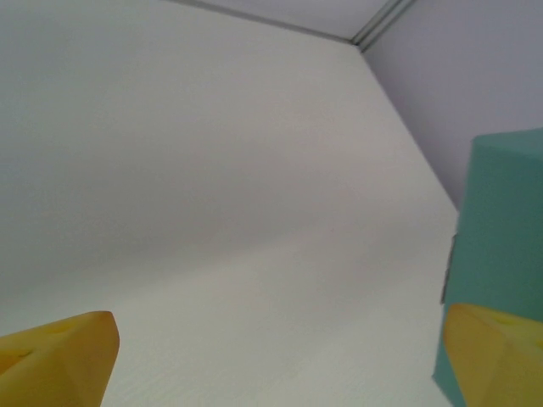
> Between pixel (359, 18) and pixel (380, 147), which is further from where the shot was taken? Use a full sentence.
Of pixel (380, 147) and pixel (359, 18), the more distant from the viewpoint is pixel (359, 18).
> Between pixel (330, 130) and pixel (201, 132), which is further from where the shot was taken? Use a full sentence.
Of pixel (201, 132) and pixel (330, 130), the more distant from the viewpoint is pixel (330, 130).
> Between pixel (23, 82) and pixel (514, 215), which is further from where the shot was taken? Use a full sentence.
Of pixel (514, 215) and pixel (23, 82), the more distant from the viewpoint is pixel (23, 82).
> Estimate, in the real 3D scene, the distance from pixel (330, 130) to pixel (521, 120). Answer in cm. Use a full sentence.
The real-world distance between pixel (330, 130) and pixel (521, 120) is approximately 36.8 cm.
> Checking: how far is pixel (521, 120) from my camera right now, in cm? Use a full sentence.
The depth at pixel (521, 120) is 58.2 cm.
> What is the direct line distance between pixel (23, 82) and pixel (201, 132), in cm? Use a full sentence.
The real-world distance between pixel (23, 82) and pixel (201, 132) is approximately 14.7 cm.
